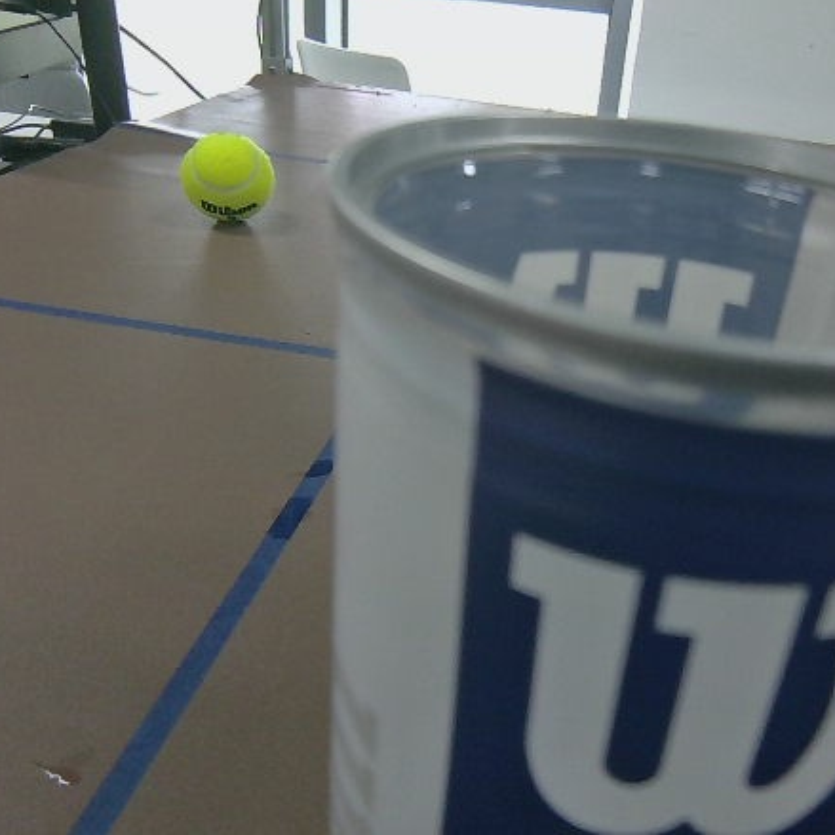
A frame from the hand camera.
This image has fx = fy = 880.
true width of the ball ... 2.6 inches.
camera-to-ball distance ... 26.1 inches.
